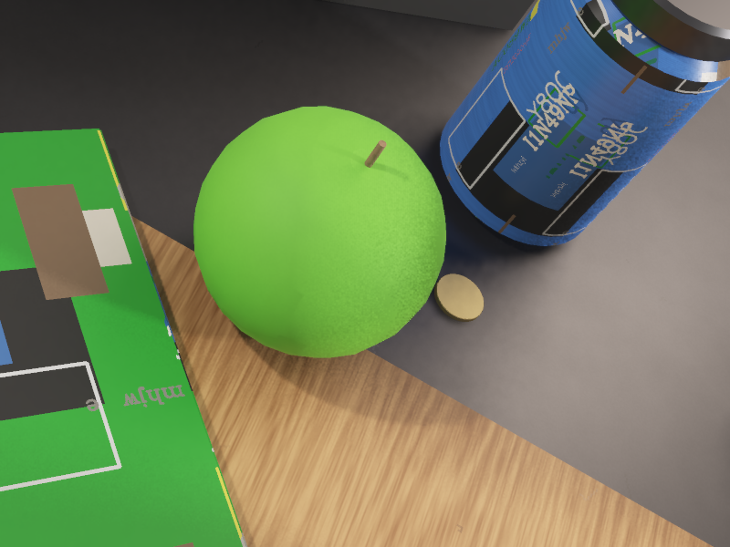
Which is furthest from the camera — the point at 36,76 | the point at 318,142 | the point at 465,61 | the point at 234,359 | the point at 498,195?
the point at 465,61

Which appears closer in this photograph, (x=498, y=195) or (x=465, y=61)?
(x=498, y=195)

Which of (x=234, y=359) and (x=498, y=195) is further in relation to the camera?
(x=498, y=195)

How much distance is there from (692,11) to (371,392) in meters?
0.159

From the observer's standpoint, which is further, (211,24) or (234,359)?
(211,24)

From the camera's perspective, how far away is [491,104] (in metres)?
0.484

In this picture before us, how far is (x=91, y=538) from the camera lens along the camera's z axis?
369 millimetres

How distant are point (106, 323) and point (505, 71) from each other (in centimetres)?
16.9

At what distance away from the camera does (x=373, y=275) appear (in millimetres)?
394

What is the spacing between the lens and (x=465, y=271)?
1.630ft

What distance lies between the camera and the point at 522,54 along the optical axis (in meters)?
0.469

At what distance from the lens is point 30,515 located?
0.366 metres

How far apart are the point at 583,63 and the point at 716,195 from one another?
164 millimetres

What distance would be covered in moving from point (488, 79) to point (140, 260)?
0.147m

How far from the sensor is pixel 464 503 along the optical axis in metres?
0.440

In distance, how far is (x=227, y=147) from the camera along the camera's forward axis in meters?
0.419

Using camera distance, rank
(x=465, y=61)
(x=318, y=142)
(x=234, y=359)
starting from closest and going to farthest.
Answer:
1. (x=318, y=142)
2. (x=234, y=359)
3. (x=465, y=61)

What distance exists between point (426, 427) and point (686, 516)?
10.3 centimetres

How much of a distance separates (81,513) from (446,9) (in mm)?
283

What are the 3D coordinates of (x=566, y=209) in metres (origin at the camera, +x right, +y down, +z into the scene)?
(0.073, -0.023, 0.493)

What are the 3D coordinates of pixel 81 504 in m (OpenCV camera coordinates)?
(-0.078, 0.064, 0.374)

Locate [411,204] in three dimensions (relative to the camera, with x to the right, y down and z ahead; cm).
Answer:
(1.4, -2.0, 40.3)

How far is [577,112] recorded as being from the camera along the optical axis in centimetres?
45.7
